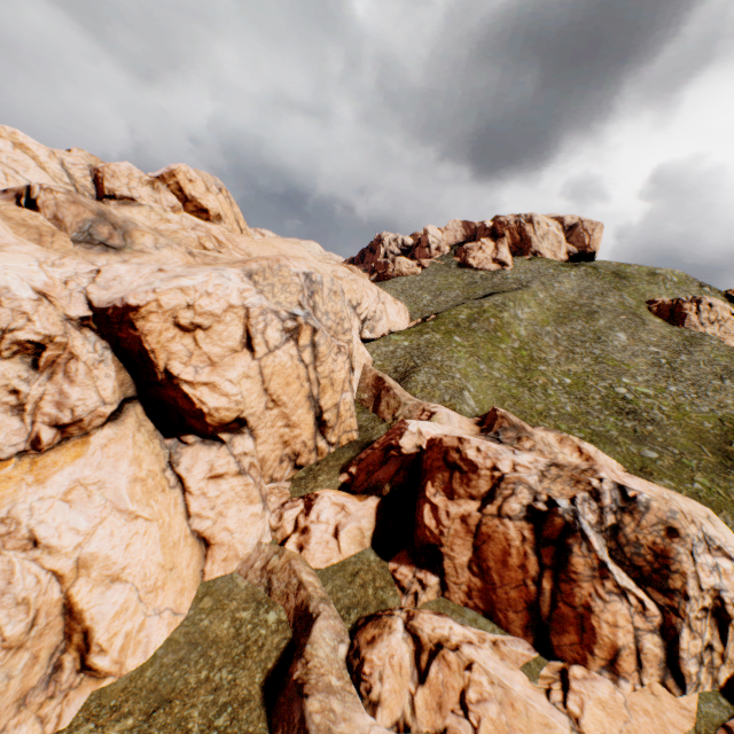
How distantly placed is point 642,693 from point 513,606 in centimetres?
523

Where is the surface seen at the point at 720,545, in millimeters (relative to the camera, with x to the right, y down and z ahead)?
(16464, 8299, 17078)

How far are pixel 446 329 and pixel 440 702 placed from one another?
42471 mm

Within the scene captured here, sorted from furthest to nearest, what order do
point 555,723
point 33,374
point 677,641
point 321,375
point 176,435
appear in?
point 321,375
point 176,435
point 33,374
point 677,641
point 555,723

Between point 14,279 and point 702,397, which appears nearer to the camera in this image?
point 14,279

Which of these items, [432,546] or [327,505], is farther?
[327,505]

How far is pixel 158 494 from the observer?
19.1 metres

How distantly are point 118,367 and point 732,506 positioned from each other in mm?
41284

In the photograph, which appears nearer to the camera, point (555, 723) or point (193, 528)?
point (555, 723)

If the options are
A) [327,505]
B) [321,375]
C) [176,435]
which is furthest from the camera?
[321,375]

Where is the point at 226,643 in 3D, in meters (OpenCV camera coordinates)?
(-6.10, 12.03, 15.95)

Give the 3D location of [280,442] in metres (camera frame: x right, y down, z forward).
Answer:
(-6.10, 5.29, 25.86)

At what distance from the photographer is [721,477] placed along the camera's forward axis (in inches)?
1152

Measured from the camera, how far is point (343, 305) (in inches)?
1236

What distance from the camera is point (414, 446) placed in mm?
26828

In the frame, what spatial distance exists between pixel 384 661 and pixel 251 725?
5.19 metres

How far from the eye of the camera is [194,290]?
20500mm

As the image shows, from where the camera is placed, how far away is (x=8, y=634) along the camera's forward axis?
12602mm

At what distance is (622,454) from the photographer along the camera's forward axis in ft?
107

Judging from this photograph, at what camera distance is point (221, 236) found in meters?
39.2

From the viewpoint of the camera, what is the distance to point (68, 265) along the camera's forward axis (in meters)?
22.6

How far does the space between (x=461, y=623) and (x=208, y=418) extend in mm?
16823

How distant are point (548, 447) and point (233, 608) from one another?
2384 centimetres
